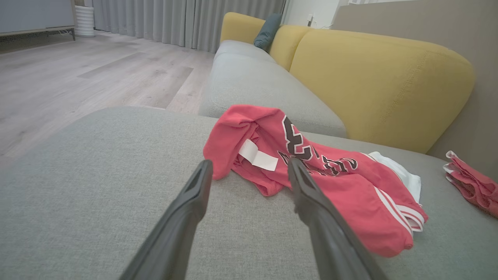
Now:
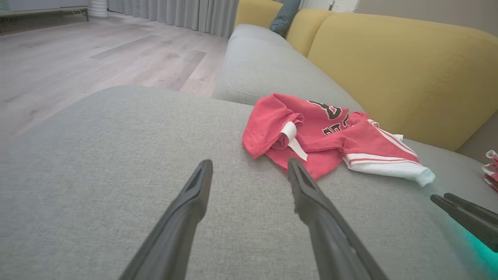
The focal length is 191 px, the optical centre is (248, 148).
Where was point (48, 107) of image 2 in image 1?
[36, 127]
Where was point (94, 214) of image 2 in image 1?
[94, 223]
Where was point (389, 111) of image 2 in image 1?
[362, 120]
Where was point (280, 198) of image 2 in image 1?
[255, 202]
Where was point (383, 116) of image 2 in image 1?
[357, 124]
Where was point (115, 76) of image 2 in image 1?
[103, 94]
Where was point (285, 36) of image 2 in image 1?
[268, 51]
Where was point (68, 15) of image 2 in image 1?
[54, 34]
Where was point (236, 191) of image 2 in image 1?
[217, 198]
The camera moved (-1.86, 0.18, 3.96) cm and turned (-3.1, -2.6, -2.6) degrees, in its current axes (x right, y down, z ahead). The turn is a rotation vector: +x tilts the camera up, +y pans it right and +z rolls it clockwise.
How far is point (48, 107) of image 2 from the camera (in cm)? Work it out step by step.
In image 1: (36, 127)
Lens distortion: too large to triangulate
Depth by eye ≈ 82.6 cm
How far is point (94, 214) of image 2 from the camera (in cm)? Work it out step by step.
In image 1: (94, 223)
Lens distortion: too large to triangulate
Depth by eye ≈ 16.4 cm
